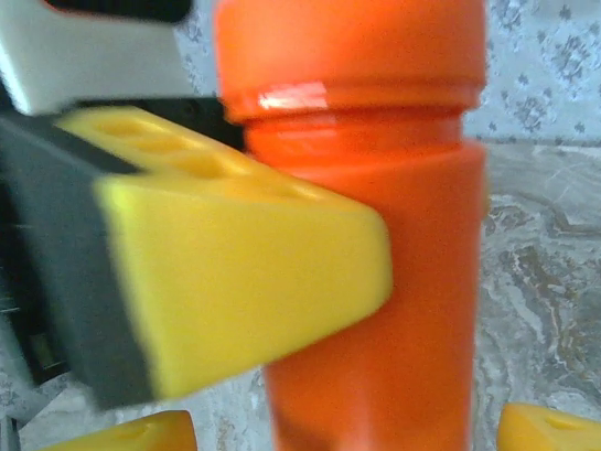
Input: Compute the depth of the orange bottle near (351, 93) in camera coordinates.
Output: roughly 6.5 cm
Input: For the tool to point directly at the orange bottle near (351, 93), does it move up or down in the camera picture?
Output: up
